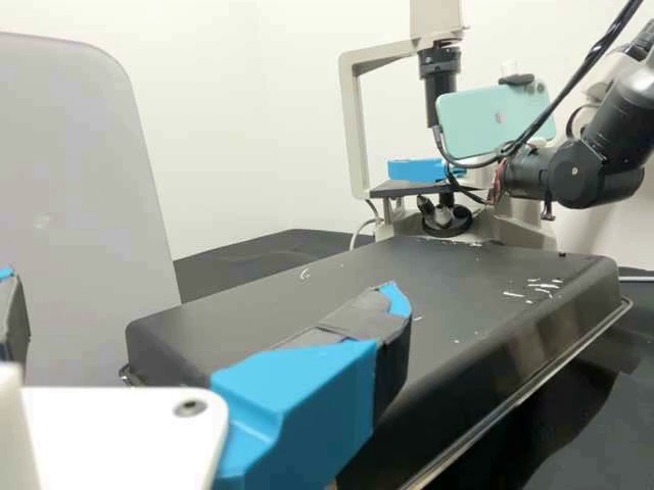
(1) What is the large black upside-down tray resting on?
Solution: It is resting on a dark table surface.
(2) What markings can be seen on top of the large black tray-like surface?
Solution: Small white scuffs or flakes
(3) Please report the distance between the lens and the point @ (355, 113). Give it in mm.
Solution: 679 mm
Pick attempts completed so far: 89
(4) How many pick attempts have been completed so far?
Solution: 89 pick attempts
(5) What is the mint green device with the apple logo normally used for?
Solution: Making calls, taking photos and using apps
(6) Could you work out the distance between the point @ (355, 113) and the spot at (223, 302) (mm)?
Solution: 399 mm
